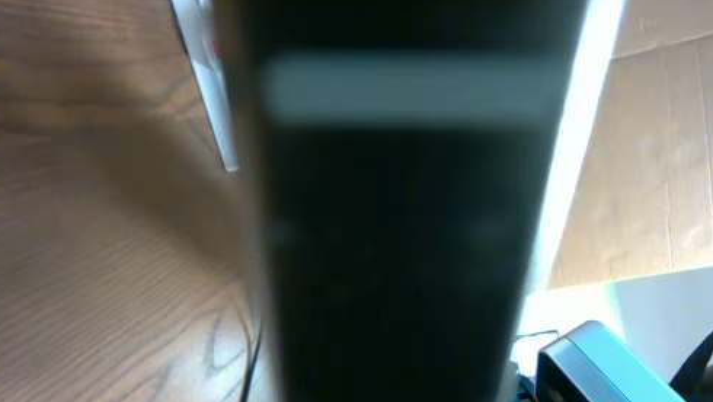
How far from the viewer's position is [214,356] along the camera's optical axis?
1.419 ft

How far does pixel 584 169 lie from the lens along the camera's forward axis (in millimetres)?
844

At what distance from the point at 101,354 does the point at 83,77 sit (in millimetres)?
194

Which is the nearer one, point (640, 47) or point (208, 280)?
point (208, 280)

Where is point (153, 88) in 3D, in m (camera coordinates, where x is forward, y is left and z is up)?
(0.426, 0.178, 0.099)

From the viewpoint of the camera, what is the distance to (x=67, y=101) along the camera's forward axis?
330 millimetres

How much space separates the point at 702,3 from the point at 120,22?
849 millimetres

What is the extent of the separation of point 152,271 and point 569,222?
29.60 inches

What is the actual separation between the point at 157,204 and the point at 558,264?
762 millimetres

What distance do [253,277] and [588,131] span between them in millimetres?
643

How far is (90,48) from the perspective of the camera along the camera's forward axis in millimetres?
362

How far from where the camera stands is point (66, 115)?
1.070 feet

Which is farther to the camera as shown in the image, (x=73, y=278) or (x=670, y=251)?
(x=670, y=251)

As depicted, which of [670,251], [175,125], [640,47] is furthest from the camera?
[670,251]

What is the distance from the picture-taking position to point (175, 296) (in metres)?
0.396

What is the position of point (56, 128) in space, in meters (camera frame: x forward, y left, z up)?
(0.316, 0.195, 0.047)

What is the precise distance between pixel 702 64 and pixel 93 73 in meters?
0.882

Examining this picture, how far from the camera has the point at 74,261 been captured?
0.309 meters

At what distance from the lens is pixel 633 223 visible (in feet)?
2.781

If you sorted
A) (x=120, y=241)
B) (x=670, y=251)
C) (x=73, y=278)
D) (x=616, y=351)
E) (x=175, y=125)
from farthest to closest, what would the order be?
1. (x=670, y=251)
2. (x=175, y=125)
3. (x=120, y=241)
4. (x=73, y=278)
5. (x=616, y=351)

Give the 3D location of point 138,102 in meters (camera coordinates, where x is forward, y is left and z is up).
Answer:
(0.402, 0.180, 0.081)

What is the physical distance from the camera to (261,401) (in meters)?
0.491
